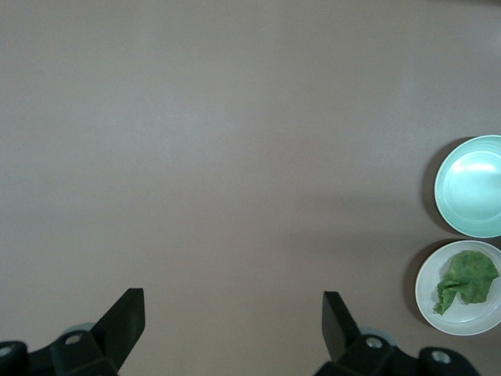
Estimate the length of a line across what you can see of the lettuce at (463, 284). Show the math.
Physical span ≈ 9.4 cm
Edge pixels: (444, 274), (486, 297)
Span in pixels = √((486 − 444)² + (297 − 274)²) = 48 px
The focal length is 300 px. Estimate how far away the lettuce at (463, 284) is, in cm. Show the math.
Depth = focal length × physical span ÷ span in pixels = 300 × 9.4 ÷ 48 = 58.8 cm
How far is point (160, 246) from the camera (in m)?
0.637
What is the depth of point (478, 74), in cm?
57.9
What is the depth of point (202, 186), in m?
0.622
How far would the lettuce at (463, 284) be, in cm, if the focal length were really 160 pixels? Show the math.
Depth = focal length × physical span ÷ span in pixels = 160 × 9.4 ÷ 48 = 31.3 cm
